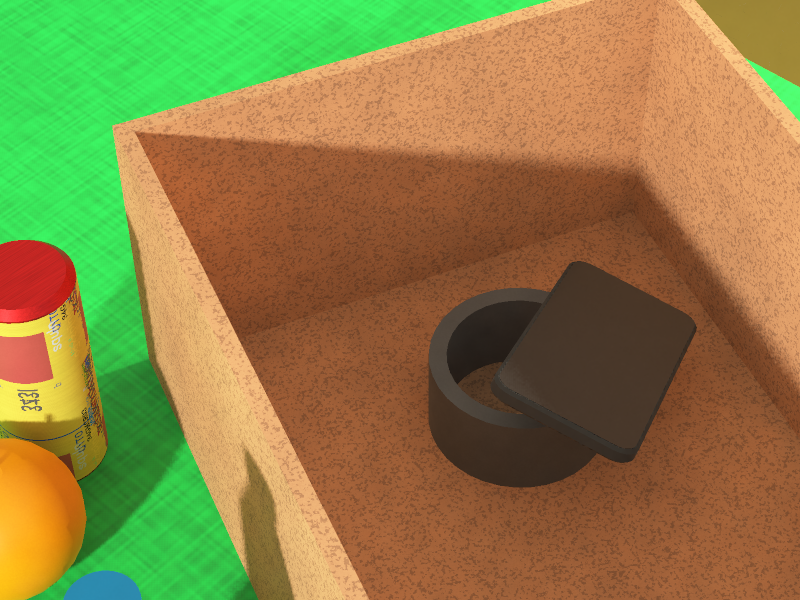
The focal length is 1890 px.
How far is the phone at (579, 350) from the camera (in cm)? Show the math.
Real size: about 7.4 cm
Endpoints: (529, 324), (664, 395)
Size in the image = sqrt((664 - 529)^2 + (395 - 324)^2) = 153 px
Depth = focal length * real size / size in the image = 1890 * 7.4 / 153 = 91.4 cm
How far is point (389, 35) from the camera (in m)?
1.207
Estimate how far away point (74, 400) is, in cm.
92.2
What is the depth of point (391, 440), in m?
0.981
